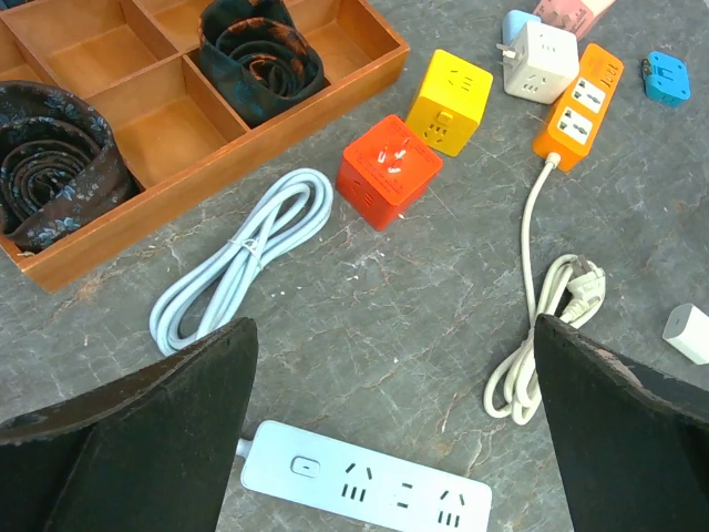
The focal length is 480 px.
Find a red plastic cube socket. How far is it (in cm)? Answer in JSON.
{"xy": [390, 165], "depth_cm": 37.1}
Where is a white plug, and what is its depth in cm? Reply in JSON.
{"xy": [540, 55], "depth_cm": 46.8}
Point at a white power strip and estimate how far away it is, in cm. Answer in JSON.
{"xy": [305, 468], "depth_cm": 31.2}
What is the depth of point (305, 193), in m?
0.38
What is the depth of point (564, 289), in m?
0.42
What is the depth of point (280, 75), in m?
0.39
